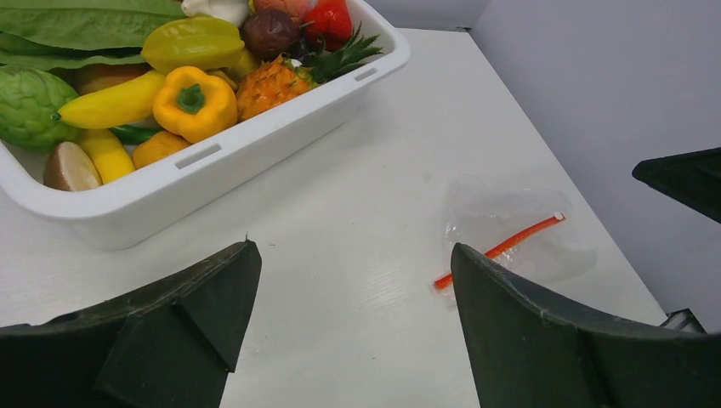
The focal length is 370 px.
Seen from the camera, which is farther off, the spot at pixel column 298, row 158 or the spot at pixel column 651, row 195?
Answer: the spot at pixel column 651, row 195
Determine whether the spot at pixel column 370, row 58 or the spot at pixel column 53, row 168 is closer to the camera.
Answer: The spot at pixel column 53, row 168 is nearer the lens.
Of the spot at pixel column 208, row 141 and the spot at pixel column 186, row 388, which lies nearer to the camera?
Answer: That would be the spot at pixel column 186, row 388.
Are the camera and the spot at pixel column 576, row 268 less than 40 cm apart? Return a boolean.
Answer: False
